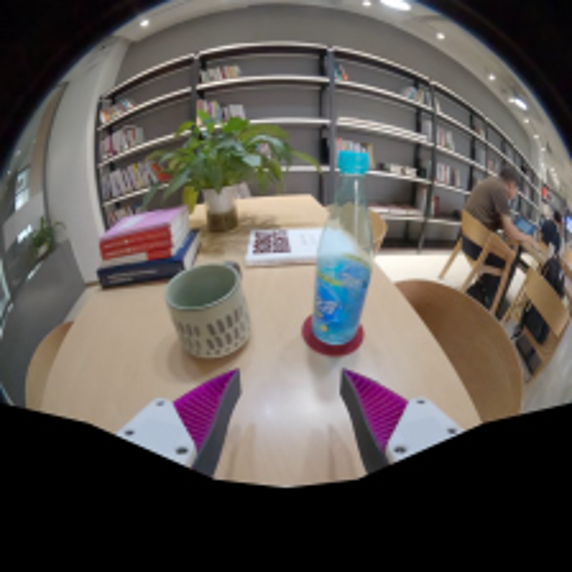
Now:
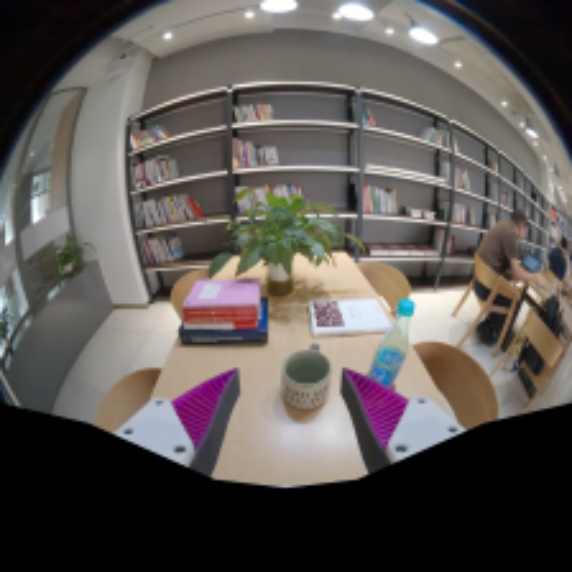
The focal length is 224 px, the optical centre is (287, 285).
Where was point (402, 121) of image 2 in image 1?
[378, 80]
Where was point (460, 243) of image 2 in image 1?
[445, 205]
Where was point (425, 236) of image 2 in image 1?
[406, 195]
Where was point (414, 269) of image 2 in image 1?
[396, 230]
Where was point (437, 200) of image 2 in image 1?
[419, 159]
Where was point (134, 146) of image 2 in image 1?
[103, 121]
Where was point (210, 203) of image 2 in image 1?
hidden
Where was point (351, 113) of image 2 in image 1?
[323, 71]
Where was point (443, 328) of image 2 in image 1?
hidden
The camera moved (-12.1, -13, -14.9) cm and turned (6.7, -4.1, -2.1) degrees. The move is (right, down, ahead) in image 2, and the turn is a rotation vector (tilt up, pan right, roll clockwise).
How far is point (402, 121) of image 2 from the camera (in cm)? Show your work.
Same point in image 1: (378, 80)
Lens distortion: too large to triangulate
Depth ~ 160.8 cm
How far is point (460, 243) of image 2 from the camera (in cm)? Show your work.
Same point in image 1: (445, 205)
Lens distortion: too large to triangulate
Depth ~ 227.8 cm
